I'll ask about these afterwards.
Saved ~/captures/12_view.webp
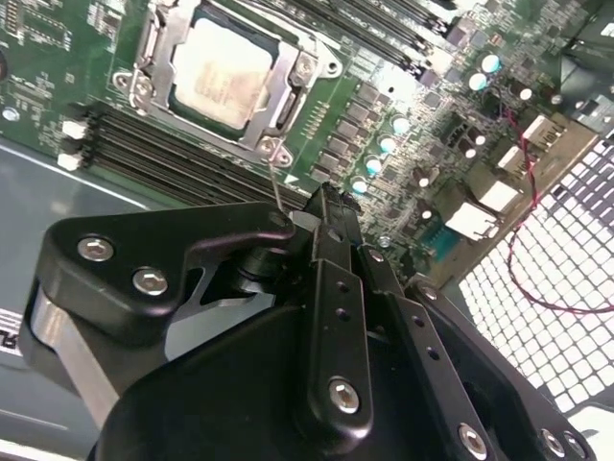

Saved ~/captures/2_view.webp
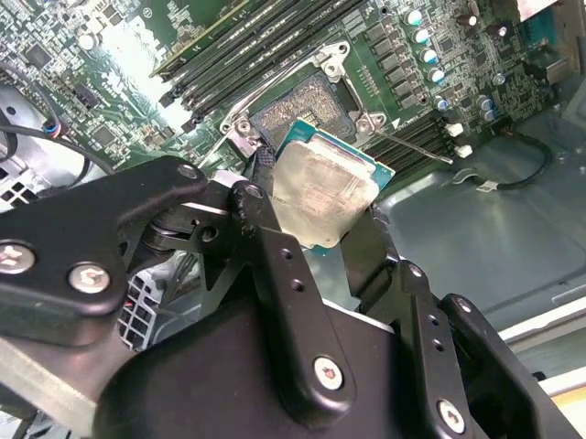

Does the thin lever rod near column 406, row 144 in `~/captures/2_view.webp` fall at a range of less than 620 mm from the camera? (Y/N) Y.
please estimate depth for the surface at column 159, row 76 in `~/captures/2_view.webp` 231 mm.
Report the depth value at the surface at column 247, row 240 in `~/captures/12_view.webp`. 98 mm.
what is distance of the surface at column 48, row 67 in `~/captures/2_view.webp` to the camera 227 mm.
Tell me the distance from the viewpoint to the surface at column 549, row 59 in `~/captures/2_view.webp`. 224 mm.
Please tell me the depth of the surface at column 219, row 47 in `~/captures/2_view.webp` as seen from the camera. 223 mm.
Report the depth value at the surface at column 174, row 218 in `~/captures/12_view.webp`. 89 mm.
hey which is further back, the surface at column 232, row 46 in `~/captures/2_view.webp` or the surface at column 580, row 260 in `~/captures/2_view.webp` The surface at column 232, row 46 in `~/captures/2_view.webp`.
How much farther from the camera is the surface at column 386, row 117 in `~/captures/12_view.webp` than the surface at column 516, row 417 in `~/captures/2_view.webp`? 119 mm.
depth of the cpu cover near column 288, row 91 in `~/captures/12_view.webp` 191 mm.
